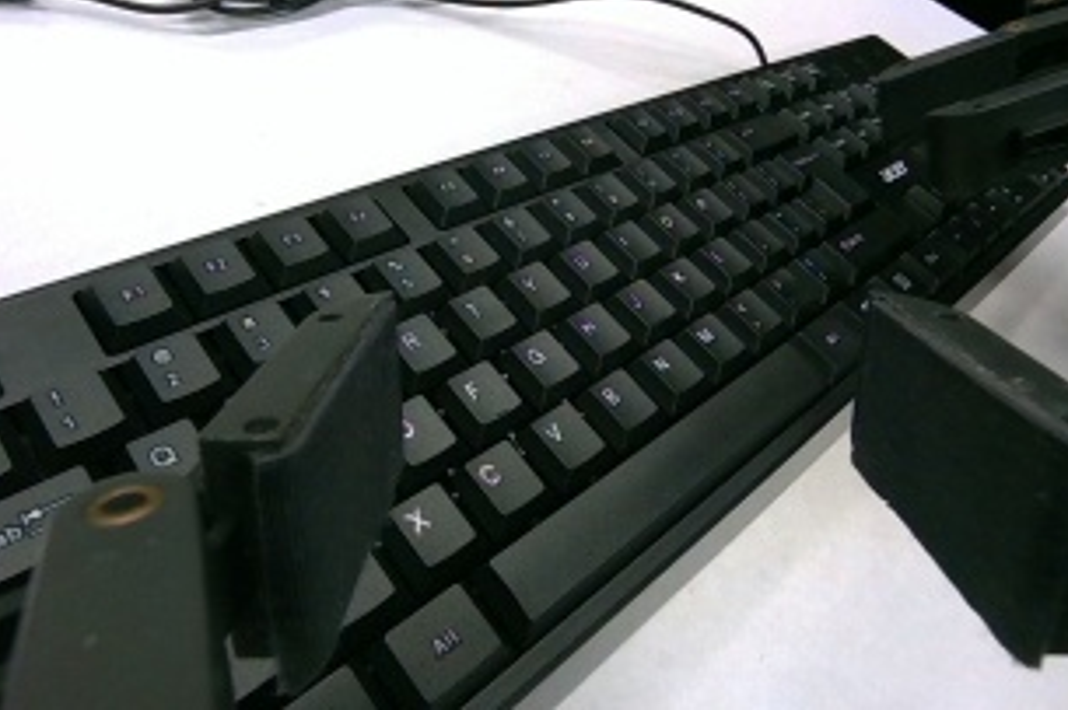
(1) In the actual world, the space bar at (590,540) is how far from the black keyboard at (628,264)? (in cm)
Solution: approx 8.6 centimeters
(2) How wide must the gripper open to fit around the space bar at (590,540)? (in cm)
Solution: Best guess: 1.5 centimeters.
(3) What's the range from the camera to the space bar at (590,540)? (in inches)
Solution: I'd estimate 6.3 inches.
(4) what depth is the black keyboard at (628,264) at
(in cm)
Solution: Around 21.9 centimeters.
